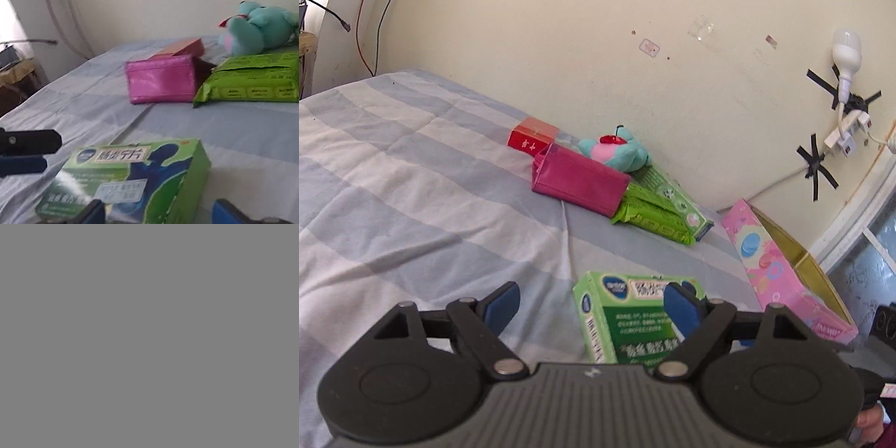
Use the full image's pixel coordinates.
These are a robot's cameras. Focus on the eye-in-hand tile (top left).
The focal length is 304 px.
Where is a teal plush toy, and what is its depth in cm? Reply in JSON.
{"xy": [257, 25], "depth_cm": 35.2}
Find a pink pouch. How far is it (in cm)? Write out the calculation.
Location: (160, 82)
Endpoints: (169, 56), (170, 101)
Span in pixels = sqrt((170 - 169)^2 + (101 - 56)^2) = 45 px
Actual span: about 5.0 cm
Distance from the camera = focal length * actual span / span in pixels = 304 * 5.0 / 45 = 33.8 cm
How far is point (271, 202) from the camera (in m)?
0.181
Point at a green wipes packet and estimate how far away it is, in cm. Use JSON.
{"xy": [257, 80], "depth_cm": 27.4}
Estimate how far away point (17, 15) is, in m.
0.669
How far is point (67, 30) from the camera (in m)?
0.765
